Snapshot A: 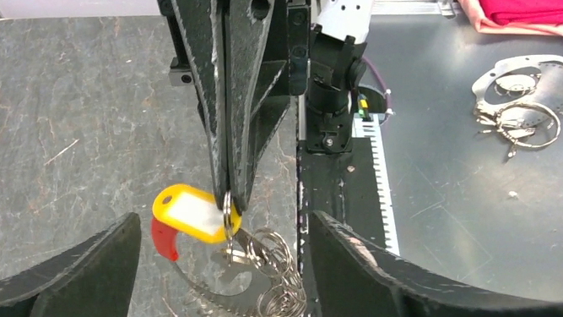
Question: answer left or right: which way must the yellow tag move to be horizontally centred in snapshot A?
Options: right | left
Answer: right

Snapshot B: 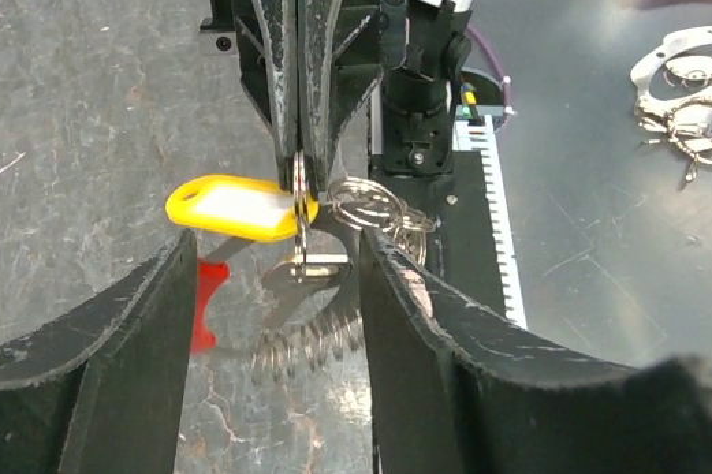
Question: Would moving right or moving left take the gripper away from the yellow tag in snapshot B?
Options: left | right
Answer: right

